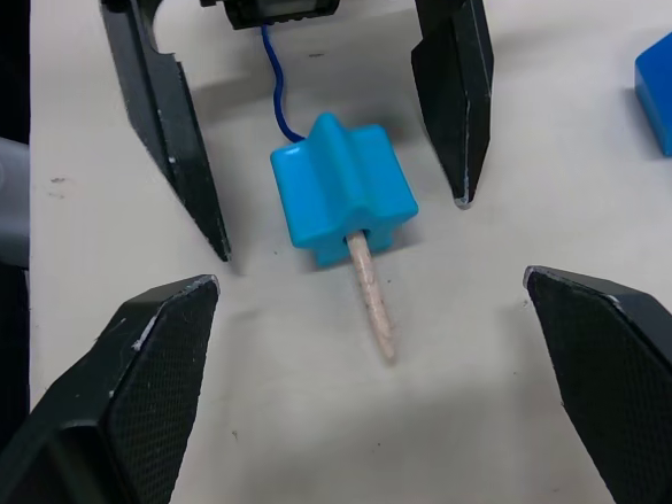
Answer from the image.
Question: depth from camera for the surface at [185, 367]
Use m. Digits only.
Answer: 0.082

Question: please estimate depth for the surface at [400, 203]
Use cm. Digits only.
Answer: 11.2

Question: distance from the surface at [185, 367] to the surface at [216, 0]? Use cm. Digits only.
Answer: 10.3

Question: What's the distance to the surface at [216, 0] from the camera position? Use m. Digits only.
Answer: 0.126

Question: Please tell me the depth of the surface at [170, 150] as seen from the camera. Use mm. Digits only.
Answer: 107

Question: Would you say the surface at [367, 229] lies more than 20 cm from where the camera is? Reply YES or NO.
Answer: NO.

